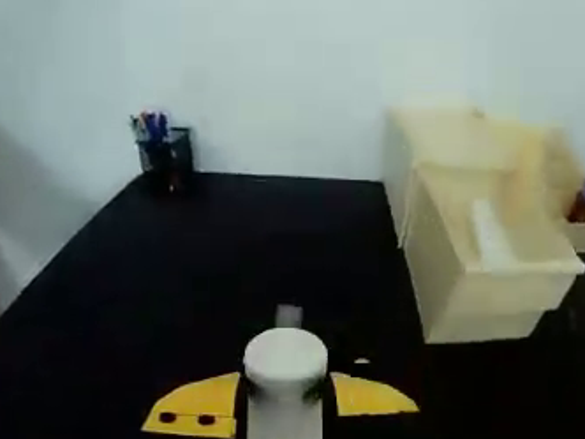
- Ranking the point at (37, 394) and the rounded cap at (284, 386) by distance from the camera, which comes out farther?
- The point at (37, 394)
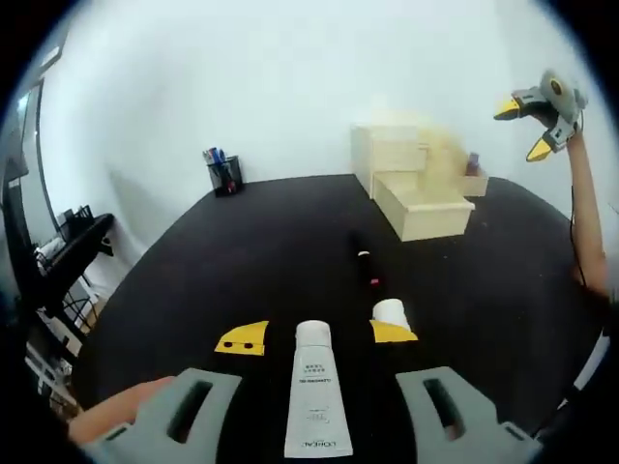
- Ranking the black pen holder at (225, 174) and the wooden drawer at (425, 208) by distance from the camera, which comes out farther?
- The black pen holder
